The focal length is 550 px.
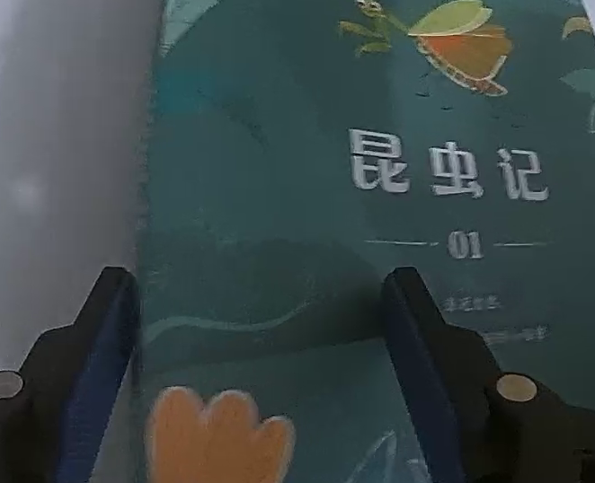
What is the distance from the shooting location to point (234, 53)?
0.435 ft

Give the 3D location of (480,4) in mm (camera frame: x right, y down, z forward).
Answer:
(65, -80, 172)

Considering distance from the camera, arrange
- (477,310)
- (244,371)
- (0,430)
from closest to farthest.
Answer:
1. (0,430)
2. (244,371)
3. (477,310)

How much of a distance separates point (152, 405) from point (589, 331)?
4.72 inches

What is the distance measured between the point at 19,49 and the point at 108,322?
0.11 metres

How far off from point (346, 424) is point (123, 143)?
10.3 cm

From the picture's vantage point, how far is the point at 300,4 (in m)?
0.14

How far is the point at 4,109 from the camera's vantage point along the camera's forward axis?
0.15 m

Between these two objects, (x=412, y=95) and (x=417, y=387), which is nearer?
(x=417, y=387)

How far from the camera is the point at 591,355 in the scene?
143 millimetres

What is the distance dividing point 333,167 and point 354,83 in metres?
0.03

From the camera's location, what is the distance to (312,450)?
0.366 feet

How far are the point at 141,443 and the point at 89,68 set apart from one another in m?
0.12

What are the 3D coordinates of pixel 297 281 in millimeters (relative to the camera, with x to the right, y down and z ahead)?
(0, 9, 121)

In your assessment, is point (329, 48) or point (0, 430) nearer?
point (0, 430)

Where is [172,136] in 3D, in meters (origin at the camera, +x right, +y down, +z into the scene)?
(-0.028, -0.023, 0.121)

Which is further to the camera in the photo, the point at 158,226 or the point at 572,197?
the point at 572,197

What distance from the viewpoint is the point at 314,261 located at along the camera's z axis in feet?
0.41

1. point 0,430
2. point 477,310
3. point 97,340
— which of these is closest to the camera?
point 0,430

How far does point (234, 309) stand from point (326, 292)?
21mm

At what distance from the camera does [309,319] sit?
0.12 meters

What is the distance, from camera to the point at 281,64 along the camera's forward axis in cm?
13.6

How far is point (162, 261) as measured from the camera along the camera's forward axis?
0.11 meters
